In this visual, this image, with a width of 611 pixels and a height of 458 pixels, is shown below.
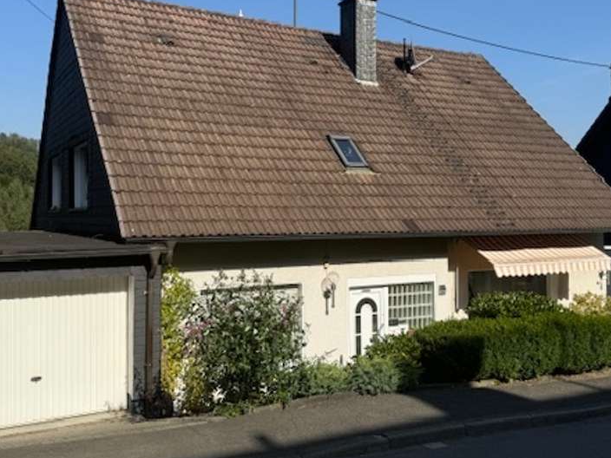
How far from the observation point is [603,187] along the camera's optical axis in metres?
16.8

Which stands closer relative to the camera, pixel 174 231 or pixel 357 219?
pixel 174 231

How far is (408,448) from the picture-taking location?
28.9 feet

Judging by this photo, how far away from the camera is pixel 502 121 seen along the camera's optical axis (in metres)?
18.0

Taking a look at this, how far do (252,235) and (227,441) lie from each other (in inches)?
143

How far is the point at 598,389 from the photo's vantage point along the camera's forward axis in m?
11.9

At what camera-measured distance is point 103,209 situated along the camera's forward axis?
11757mm

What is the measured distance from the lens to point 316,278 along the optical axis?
40.6ft

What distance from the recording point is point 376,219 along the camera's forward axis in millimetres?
12822

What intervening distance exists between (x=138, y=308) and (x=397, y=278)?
5047 millimetres

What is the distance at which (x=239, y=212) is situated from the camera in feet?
38.2

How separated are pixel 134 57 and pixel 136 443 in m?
8.06

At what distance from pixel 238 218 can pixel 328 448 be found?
4390 millimetres

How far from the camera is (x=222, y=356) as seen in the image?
1027 cm

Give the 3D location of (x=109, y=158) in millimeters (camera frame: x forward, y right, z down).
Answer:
(11314, -3141, -1136)

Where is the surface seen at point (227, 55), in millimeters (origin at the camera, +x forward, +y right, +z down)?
(15427, -1704, -3817)

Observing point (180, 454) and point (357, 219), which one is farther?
point (357, 219)

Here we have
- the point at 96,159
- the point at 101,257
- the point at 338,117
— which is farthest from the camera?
the point at 338,117

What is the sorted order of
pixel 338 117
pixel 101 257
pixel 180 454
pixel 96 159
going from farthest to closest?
pixel 338 117
pixel 96 159
pixel 101 257
pixel 180 454

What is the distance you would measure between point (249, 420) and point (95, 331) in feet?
8.72

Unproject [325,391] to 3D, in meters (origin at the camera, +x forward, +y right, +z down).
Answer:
(11.05, 0.30, 2.50)

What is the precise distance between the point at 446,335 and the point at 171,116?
6.17 meters

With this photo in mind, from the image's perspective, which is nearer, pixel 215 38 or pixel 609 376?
pixel 609 376
